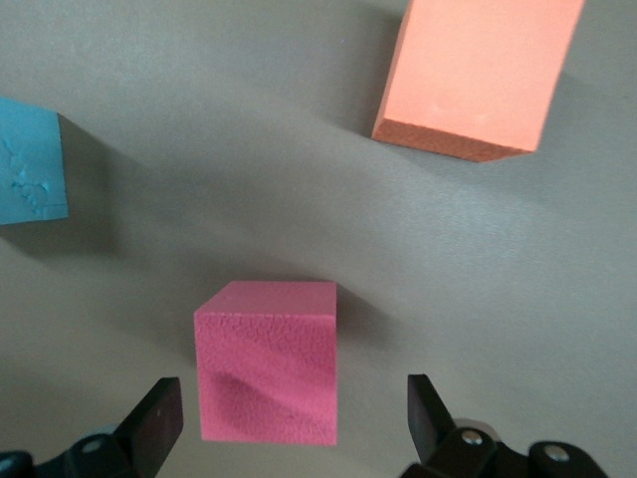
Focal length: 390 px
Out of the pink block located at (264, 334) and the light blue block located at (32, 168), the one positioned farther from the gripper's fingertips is the light blue block.
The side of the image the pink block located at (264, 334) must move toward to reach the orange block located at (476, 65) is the right.
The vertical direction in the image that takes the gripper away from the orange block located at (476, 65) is down.
